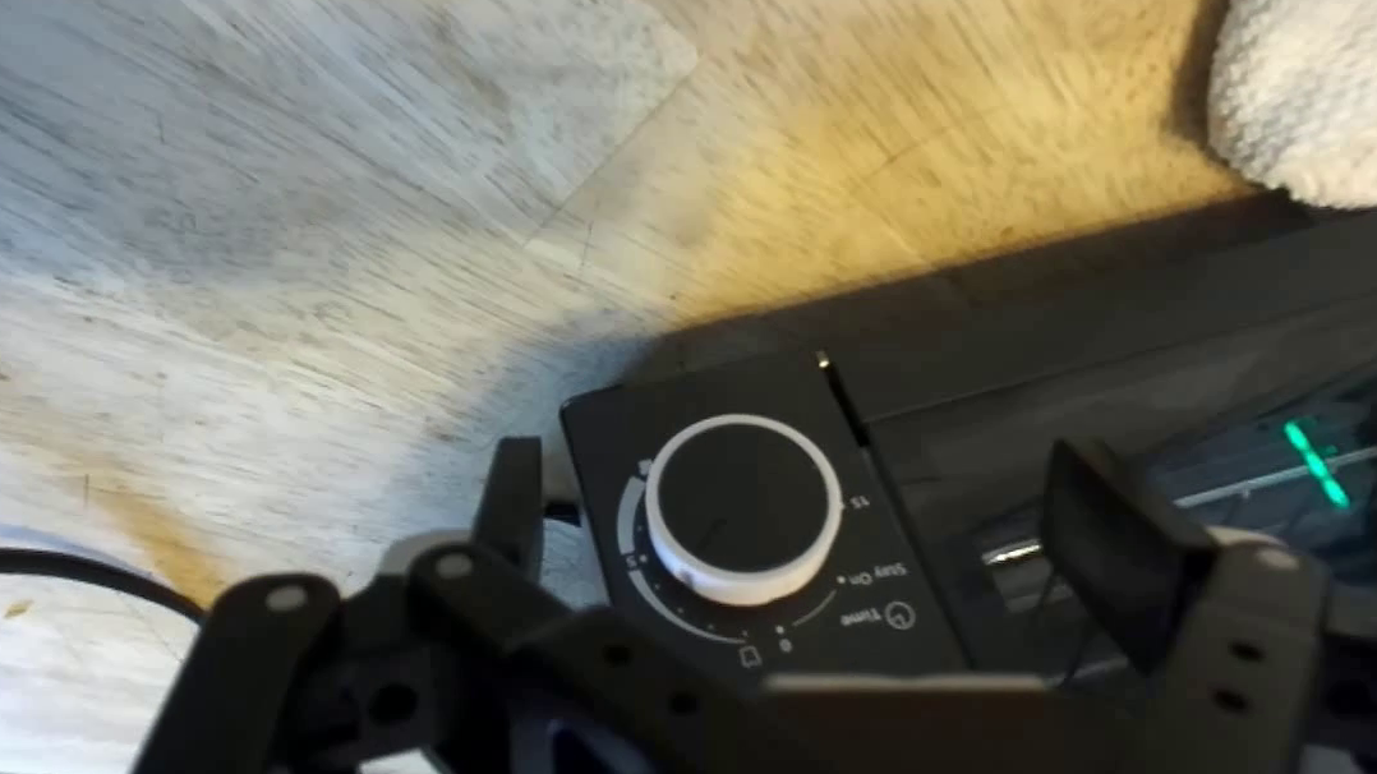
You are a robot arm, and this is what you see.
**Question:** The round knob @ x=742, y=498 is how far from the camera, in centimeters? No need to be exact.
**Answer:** It's roughly 22 cm from the lens.

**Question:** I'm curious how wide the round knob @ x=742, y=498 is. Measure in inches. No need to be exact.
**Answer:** roughly 2 in

